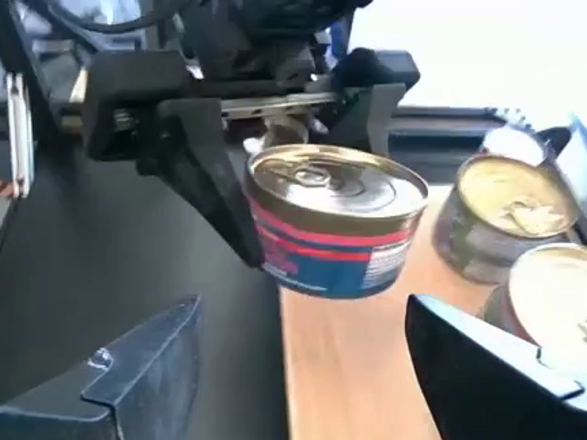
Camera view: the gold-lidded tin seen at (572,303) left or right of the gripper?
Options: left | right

right

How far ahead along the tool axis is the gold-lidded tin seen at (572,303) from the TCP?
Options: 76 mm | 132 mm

132 mm

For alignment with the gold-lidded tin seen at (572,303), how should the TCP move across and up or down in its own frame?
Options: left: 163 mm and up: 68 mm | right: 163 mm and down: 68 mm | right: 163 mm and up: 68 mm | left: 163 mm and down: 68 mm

right: 163 mm and down: 68 mm

